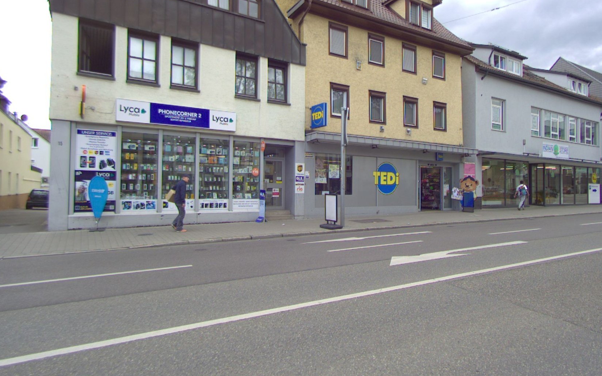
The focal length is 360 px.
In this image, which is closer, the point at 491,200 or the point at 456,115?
the point at 456,115

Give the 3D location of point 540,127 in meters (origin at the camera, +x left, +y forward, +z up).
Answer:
(-16.82, 24.96, 4.06)

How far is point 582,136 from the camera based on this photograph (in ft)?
93.3

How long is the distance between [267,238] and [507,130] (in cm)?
1949

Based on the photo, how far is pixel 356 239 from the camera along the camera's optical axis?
9.53 m

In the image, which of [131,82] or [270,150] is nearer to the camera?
[131,82]

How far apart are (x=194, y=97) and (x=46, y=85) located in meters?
4.31

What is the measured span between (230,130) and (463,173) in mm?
13904

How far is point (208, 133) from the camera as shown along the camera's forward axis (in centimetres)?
1325

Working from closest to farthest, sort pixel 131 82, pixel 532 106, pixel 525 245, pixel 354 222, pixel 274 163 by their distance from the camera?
1. pixel 525 245
2. pixel 131 82
3. pixel 354 222
4. pixel 274 163
5. pixel 532 106

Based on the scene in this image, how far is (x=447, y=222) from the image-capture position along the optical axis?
1403 cm

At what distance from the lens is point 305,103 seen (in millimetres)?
15249

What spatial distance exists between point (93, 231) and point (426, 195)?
17391 millimetres

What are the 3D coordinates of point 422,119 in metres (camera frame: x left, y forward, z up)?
(-6.39, 18.85, 3.49)

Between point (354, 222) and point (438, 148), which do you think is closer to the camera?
point (354, 222)

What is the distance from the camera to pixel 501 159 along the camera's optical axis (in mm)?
22856

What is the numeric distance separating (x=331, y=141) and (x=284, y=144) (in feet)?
6.84

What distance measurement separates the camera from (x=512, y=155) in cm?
2246

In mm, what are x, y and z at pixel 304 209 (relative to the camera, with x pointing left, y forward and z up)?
(-160, 15231, -868)

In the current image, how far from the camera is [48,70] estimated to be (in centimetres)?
1069

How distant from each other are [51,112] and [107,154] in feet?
6.13

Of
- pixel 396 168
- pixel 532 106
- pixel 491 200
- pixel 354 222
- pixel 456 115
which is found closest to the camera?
pixel 354 222

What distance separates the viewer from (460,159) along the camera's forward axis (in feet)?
66.9
